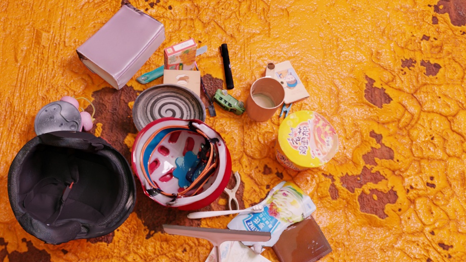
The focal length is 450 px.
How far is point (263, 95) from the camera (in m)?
1.097
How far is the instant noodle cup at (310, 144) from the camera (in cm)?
108.9
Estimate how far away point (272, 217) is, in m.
1.034
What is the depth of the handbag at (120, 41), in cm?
118.9
